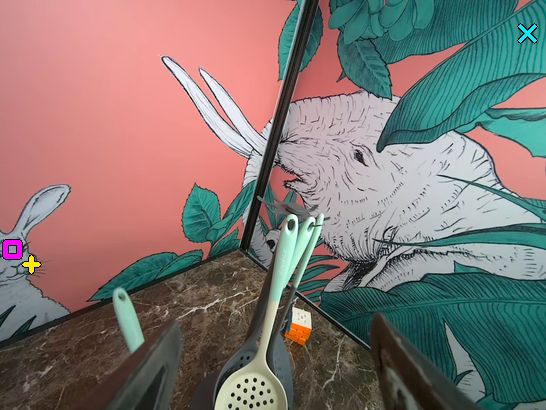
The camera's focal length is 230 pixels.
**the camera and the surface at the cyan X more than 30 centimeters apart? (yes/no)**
yes

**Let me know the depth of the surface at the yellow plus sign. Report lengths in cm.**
44.7 centimeters

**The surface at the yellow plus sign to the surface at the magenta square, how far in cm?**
4.5 centimeters

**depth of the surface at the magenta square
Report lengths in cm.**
41.6 centimeters

